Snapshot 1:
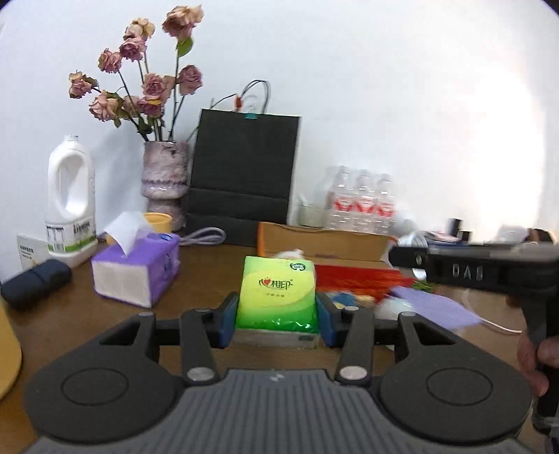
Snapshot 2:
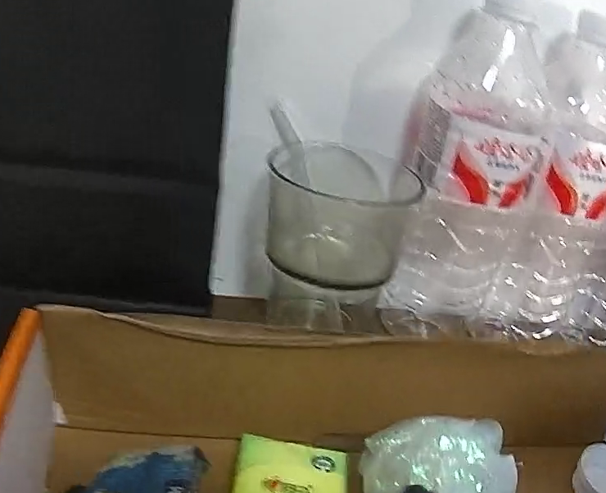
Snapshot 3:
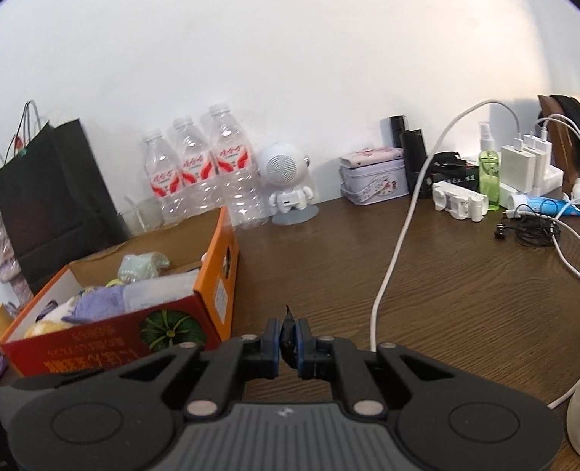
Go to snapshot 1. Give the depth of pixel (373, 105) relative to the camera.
The depth at pixel (373, 105) is 25.8 in.

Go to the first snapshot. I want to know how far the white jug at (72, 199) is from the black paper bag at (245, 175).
The direct distance between the white jug at (72, 199) and the black paper bag at (245, 175) works out to 15.5 in.

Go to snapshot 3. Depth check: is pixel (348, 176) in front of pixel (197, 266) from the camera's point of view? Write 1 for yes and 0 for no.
0

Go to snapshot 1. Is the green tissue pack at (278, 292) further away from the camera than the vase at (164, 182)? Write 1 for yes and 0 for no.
0

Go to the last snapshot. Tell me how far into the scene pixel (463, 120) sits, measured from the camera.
Pixel (463, 120) has a depth from the camera of 19.2 in.

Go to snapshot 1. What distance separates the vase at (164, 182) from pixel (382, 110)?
The distance separating the vase at (164, 182) and pixel (382, 110) is roughly 24.8 in.

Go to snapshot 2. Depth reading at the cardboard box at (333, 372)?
The cardboard box at (333, 372) appears at a camera distance of 10.4 in.

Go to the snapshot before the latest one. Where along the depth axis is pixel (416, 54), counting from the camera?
The camera sees pixel (416, 54) at a depth of 13.5 in.

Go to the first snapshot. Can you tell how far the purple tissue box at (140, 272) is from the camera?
The purple tissue box at (140, 272) is at a depth of 12.0 in.

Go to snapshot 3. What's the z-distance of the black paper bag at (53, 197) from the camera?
The depth at the black paper bag at (53, 197) is 14.6 in.

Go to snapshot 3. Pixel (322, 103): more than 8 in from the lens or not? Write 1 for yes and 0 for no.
1

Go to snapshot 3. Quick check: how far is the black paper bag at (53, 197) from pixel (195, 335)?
Measured in 3D, the distance from the black paper bag at (53, 197) to pixel (195, 335) is 16.2 in.

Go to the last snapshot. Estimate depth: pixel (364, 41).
Looking through the camera, pixel (364, 41) is about 16.7 in away.

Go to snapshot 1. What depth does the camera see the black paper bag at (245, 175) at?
The range from the camera to the black paper bag at (245, 175) is 23.8 in.

